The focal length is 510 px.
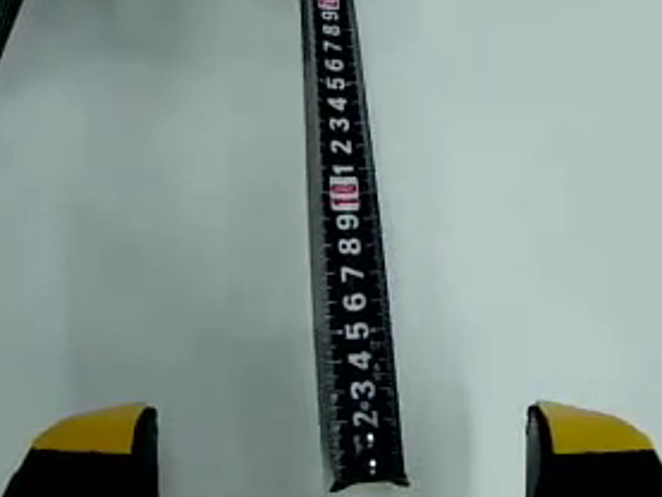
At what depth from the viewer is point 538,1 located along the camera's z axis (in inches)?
8.37

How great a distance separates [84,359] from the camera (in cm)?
18.6

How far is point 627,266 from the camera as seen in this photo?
0.575 feet

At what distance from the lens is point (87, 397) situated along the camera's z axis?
0.594 ft

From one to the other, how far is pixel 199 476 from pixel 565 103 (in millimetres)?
211

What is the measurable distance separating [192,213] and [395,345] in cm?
9.4

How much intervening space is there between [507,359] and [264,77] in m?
0.155

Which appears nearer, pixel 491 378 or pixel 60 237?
pixel 491 378

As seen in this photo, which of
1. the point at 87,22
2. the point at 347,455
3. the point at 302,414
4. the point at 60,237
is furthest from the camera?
the point at 87,22

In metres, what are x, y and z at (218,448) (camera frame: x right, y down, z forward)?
(-0.041, 0.074, 0.172)

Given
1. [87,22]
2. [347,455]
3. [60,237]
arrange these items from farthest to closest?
[87,22], [60,237], [347,455]

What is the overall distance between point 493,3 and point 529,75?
0.045 metres

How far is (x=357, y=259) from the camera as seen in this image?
0.172 meters

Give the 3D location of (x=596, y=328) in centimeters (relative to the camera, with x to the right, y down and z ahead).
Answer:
(9.9, 3.3, 17.0)

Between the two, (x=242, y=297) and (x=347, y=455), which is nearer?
(x=347, y=455)

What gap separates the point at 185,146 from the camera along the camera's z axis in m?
0.208

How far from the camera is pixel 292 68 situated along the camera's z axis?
0.701 feet

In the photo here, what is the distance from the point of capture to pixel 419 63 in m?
0.208

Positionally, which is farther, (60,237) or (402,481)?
(60,237)

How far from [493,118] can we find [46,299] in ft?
0.676

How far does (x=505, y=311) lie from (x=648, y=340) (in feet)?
0.201

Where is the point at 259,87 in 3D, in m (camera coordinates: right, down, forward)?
(-0.032, -0.070, 0.212)

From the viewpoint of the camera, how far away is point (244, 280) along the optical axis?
18.9 centimetres
